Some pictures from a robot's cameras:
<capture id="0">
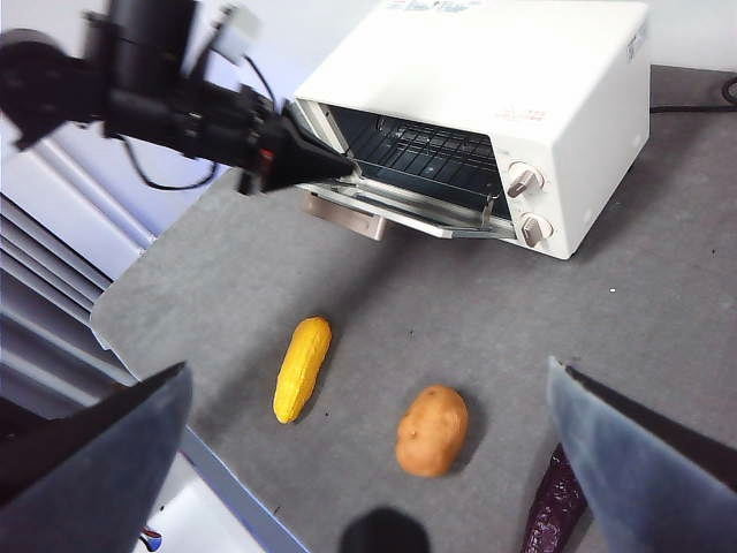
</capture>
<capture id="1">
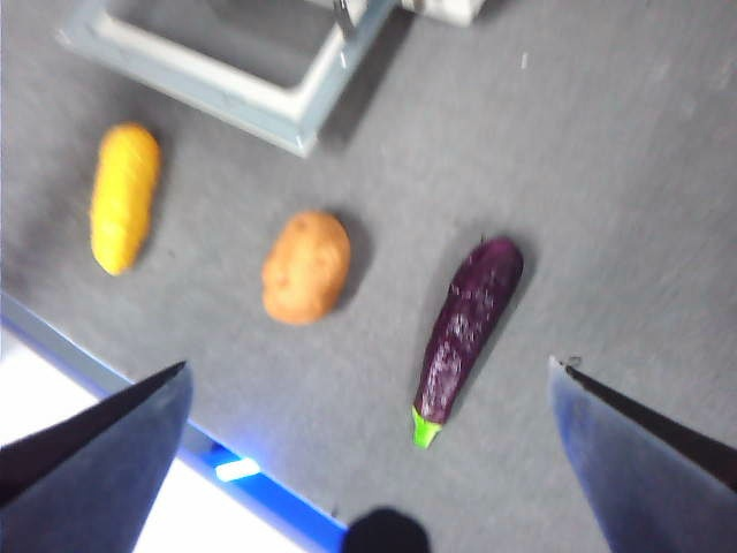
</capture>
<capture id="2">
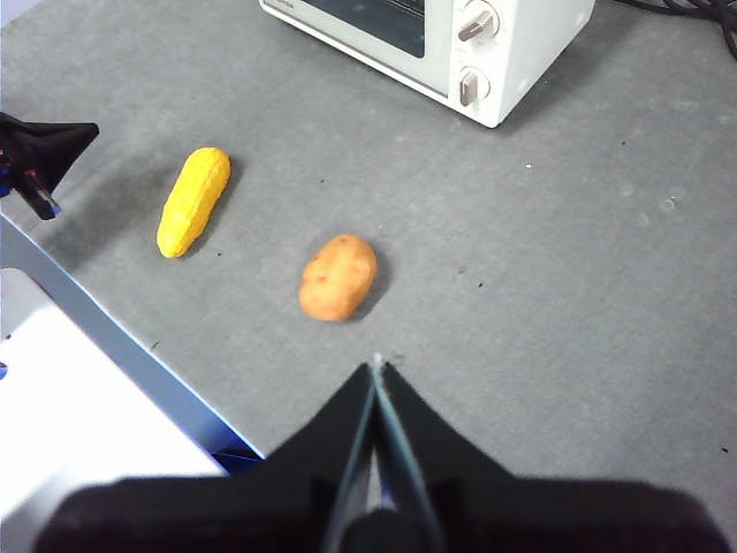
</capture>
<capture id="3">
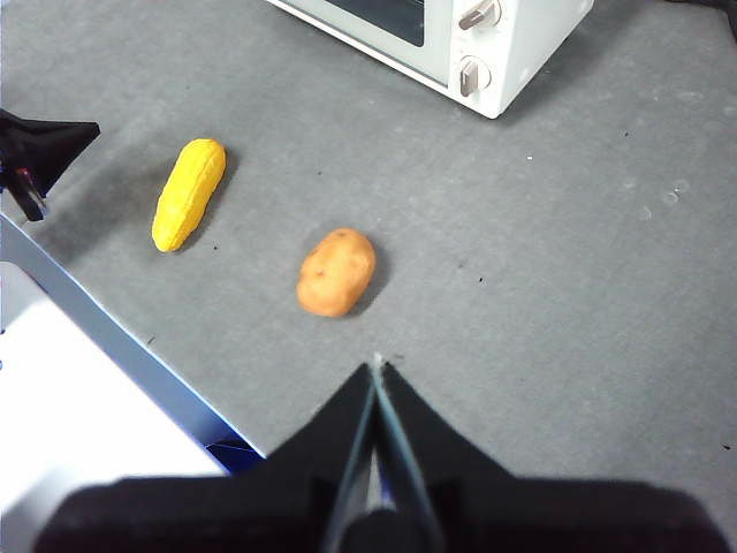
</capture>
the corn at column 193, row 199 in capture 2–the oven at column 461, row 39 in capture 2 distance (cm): 30.5
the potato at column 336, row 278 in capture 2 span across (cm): 6.3
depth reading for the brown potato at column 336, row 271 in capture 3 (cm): 46.4
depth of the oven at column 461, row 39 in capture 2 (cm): 47.3
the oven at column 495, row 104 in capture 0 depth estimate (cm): 49.4
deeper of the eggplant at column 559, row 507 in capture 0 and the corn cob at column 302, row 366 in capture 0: corn cob
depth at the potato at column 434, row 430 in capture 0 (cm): 49.3
